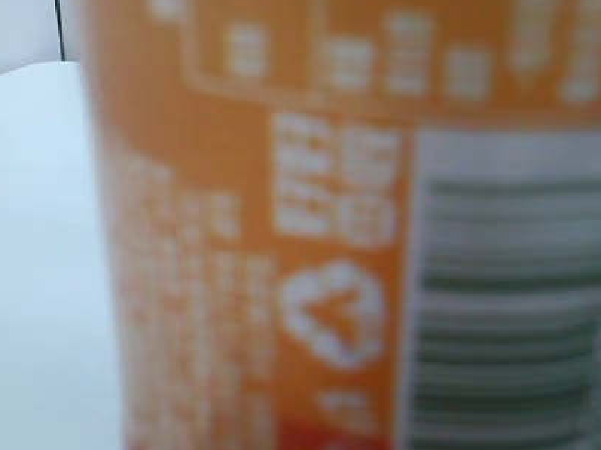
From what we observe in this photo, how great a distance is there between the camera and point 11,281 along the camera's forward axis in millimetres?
310

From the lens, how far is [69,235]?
34.8 cm

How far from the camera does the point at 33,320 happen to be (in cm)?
28.9

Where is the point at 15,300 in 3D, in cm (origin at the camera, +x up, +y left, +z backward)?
(-3.0, 11.1, -29.9)

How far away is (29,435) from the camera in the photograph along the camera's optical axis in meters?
0.23

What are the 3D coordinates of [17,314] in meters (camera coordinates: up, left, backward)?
(-0.034, 0.107, -0.291)

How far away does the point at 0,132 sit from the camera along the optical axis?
1.451 feet

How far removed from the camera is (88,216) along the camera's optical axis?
0.37 m

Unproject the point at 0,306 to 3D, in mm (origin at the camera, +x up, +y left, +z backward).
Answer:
(-32, 114, -294)

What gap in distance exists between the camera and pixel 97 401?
251 mm

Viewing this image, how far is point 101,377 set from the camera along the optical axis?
0.860ft

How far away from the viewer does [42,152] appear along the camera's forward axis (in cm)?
42.6
